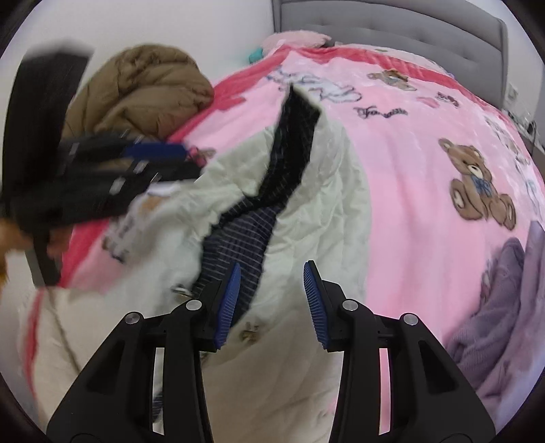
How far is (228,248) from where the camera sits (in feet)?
0.612

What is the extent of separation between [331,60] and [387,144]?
2.134 feet

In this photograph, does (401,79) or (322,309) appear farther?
(401,79)

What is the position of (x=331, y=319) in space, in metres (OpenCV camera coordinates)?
(0.023, 0.040, 0.070)

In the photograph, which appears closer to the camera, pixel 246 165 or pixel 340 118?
pixel 246 165

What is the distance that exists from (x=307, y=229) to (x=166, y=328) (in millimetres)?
126

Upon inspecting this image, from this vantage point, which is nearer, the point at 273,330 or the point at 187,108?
the point at 273,330

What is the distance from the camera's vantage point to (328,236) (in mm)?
158

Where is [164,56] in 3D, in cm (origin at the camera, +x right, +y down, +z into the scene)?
(-29.0, -43.3, 39.5)

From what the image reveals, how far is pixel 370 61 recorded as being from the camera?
632 millimetres

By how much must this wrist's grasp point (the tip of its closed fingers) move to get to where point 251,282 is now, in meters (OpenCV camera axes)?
(-0.016, 0.017, 0.031)

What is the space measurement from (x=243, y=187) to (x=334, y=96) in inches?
16.12

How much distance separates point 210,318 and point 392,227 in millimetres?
231

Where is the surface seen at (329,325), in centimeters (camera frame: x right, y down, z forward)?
(2.2, 4.1, 6.8)

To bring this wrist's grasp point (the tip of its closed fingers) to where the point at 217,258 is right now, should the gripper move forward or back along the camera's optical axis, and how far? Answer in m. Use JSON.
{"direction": "forward", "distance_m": 0.056}

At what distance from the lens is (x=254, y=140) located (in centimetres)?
23.5

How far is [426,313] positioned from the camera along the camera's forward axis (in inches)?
6.07

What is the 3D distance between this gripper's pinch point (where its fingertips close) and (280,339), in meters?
0.047

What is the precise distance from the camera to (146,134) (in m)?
0.347

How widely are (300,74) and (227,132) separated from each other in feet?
1.367

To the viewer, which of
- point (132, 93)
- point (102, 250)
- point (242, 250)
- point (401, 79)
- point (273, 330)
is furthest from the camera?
point (401, 79)

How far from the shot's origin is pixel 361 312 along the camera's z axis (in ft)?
0.228

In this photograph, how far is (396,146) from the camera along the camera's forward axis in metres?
0.313

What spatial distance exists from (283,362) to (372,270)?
0.136 m

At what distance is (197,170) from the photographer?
149mm

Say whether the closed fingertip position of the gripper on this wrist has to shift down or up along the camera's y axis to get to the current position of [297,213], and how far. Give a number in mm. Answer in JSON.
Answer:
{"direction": "up", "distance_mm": 38}

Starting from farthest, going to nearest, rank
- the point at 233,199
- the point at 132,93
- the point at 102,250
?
1. the point at 132,93
2. the point at 102,250
3. the point at 233,199
